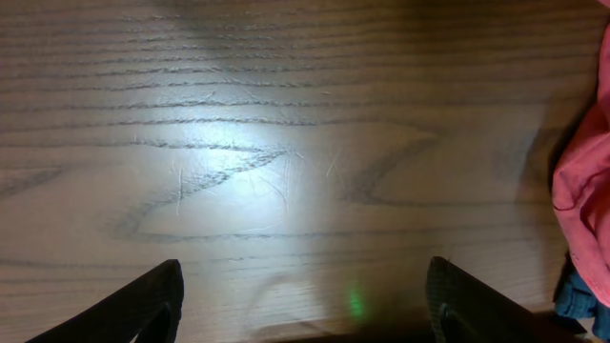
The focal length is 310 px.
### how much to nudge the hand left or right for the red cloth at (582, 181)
Roughly 16.7 centimeters to the right for the red cloth at (582, 181).

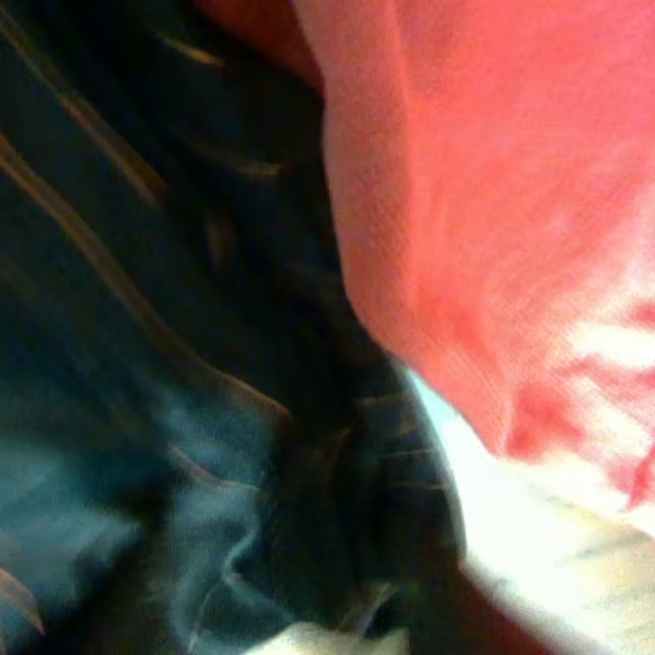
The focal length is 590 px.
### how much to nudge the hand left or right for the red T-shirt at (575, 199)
Roughly 4.0 centimeters to the right for the red T-shirt at (575, 199).

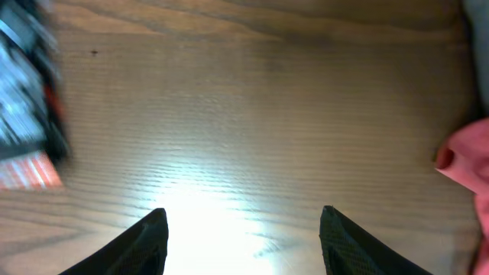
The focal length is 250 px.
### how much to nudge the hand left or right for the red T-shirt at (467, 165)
Roughly 19.2 centimeters to the right for the red T-shirt at (467, 165).

